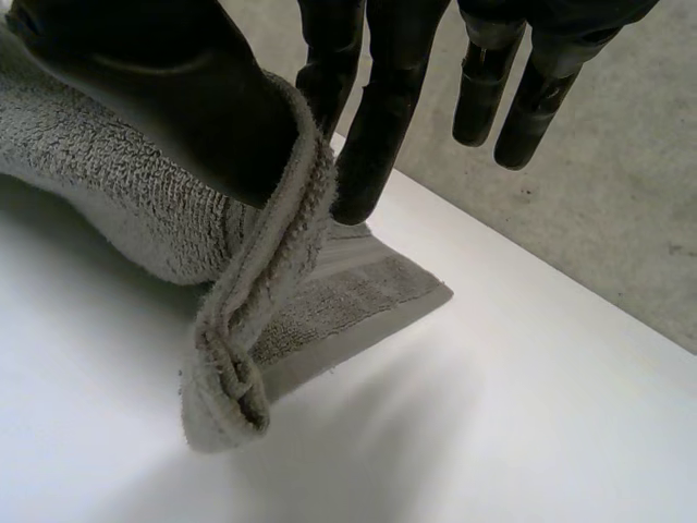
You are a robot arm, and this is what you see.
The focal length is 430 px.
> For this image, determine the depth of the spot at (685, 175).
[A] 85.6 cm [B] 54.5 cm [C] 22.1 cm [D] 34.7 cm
[B] 54.5 cm
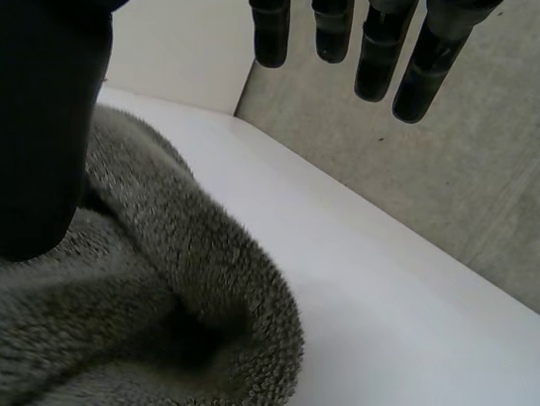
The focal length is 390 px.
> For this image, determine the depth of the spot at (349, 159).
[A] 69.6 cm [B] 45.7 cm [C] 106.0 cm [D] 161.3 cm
[A] 69.6 cm
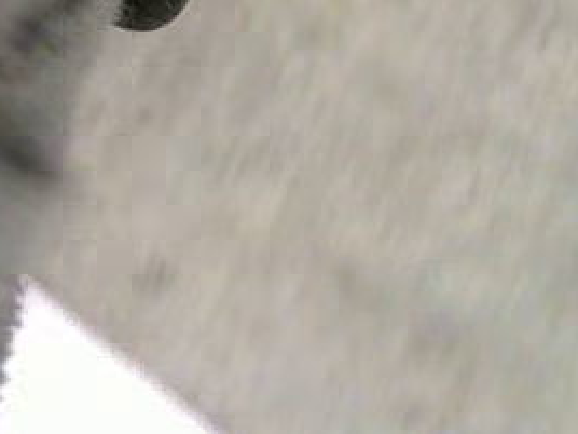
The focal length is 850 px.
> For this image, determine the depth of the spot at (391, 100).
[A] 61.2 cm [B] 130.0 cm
[A] 61.2 cm
